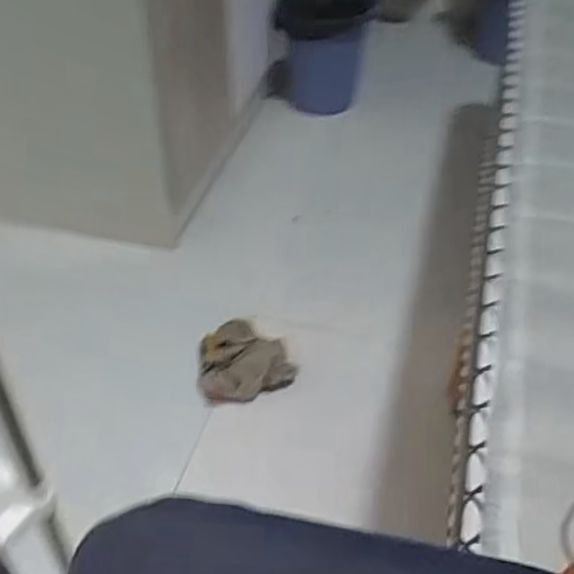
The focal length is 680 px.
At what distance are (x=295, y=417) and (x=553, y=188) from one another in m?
0.731

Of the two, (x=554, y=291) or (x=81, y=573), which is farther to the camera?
(x=554, y=291)

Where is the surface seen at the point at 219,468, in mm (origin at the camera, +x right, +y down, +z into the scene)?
(-144, 389, 1437)

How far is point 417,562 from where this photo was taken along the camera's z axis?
1.263 feet

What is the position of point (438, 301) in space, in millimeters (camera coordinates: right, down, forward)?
(285, 29, 1318)

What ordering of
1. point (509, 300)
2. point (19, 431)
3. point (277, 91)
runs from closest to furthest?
1. point (19, 431)
2. point (509, 300)
3. point (277, 91)

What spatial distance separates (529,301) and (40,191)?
107.8 cm

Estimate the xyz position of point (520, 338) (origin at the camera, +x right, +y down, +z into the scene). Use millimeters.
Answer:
(232, 53, 694)

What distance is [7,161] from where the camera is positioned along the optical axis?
55.43 inches

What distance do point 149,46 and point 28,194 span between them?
0.656 m

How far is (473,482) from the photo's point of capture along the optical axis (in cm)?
57.1

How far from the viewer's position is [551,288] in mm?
759

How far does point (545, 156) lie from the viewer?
3.046 ft

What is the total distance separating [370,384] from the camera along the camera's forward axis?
55.66 inches

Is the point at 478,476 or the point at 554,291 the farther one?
the point at 554,291

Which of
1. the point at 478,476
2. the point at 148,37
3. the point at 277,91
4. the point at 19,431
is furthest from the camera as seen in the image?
the point at 277,91

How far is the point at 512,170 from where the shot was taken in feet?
2.949

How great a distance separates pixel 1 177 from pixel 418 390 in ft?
3.309

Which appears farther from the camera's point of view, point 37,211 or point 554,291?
point 37,211

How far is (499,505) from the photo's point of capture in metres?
0.566

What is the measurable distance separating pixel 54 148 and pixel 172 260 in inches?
13.60

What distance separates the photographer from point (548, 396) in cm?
64.7

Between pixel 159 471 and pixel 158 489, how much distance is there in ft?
0.118
